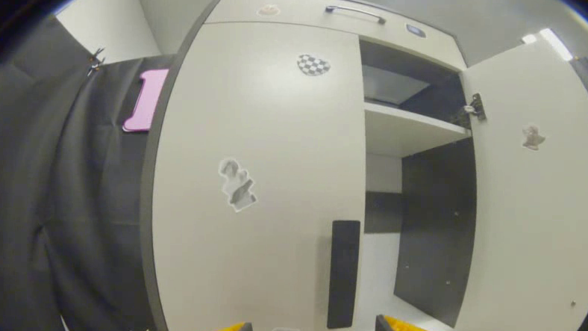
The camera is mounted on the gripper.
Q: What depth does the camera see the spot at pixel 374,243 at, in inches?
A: Around 23.5in.
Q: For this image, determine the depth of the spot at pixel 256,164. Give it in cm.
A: Approximately 29.2cm.
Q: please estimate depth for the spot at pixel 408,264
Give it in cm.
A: Maybe 54.3cm.
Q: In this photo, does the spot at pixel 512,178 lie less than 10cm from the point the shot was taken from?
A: Nope
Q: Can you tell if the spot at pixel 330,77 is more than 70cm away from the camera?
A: Nope
